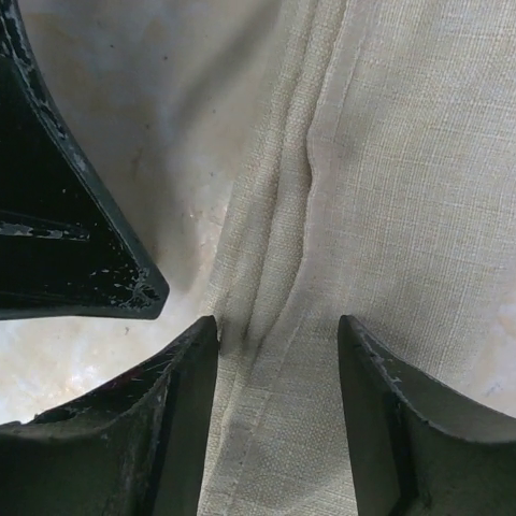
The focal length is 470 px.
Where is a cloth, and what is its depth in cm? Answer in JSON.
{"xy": [424, 88], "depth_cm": 13.9}
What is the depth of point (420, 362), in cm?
15.3
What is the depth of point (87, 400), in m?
0.082
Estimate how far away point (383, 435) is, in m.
0.081
